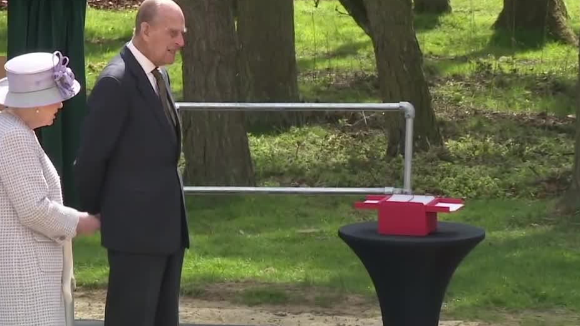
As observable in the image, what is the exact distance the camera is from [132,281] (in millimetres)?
11716

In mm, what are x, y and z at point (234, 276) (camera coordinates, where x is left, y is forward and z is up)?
(415, 20397, -853)

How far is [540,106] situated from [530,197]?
8149mm

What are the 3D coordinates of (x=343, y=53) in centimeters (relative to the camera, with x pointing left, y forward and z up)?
(-84, 4271, 172)

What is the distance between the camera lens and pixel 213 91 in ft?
85.3

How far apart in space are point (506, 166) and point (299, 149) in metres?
2.68

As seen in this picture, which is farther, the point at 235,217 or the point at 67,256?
the point at 235,217

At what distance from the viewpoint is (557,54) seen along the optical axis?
40.5 metres

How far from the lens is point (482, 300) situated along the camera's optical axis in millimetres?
19013

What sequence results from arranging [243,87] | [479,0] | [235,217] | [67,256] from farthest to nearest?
[479,0] → [243,87] → [235,217] → [67,256]

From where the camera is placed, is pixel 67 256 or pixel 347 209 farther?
pixel 347 209

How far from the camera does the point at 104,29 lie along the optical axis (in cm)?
4589

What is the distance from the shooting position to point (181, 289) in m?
19.5

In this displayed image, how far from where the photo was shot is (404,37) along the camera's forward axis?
98.5 feet

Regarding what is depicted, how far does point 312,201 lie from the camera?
1048 inches

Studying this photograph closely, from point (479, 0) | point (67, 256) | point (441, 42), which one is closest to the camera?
point (67, 256)

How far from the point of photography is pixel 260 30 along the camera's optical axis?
112 feet

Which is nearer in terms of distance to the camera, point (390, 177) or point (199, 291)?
point (199, 291)

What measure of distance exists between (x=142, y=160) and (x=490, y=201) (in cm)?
1520

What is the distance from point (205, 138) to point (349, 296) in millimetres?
6894

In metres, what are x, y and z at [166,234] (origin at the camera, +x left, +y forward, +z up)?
(0.53, 11.66, -0.31)

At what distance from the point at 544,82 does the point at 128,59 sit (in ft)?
83.9

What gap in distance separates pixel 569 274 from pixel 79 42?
26.4ft
